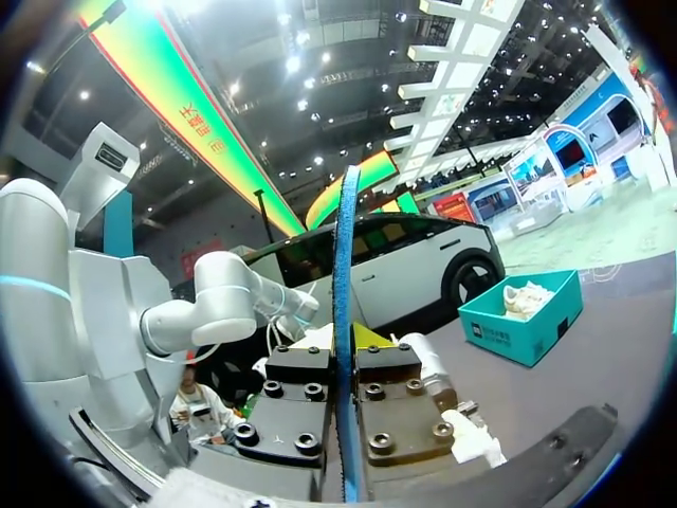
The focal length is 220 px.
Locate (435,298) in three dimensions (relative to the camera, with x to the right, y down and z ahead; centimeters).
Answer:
(118.0, 68.6, 257.2)

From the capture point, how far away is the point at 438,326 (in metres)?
2.524

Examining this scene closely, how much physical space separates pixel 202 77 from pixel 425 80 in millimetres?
5667

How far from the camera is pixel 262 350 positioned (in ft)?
8.046

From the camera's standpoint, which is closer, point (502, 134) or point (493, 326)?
point (493, 326)

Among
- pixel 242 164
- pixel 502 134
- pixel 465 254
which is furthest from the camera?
pixel 502 134

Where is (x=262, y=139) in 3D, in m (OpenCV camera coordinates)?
(-2.138, -2.873, 5.407)

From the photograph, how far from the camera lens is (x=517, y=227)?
498.5cm

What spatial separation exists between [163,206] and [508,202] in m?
10.992

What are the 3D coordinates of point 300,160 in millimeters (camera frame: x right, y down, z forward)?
(-1249, -2617, 6598)

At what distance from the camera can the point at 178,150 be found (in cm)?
401.4

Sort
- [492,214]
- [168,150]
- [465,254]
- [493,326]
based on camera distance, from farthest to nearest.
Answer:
[492,214], [168,150], [465,254], [493,326]

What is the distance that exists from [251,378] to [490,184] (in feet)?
26.618

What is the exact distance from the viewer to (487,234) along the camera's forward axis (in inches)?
106.05

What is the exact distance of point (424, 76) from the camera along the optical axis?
4.661 metres

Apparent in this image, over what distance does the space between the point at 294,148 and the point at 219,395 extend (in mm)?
6280

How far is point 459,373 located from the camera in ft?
1.705

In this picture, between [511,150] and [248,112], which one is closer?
[248,112]

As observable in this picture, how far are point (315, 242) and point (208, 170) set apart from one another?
4.343 metres

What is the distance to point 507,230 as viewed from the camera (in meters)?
5.302

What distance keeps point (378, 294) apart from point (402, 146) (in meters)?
6.199

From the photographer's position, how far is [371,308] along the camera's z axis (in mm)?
2572

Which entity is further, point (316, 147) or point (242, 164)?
point (316, 147)
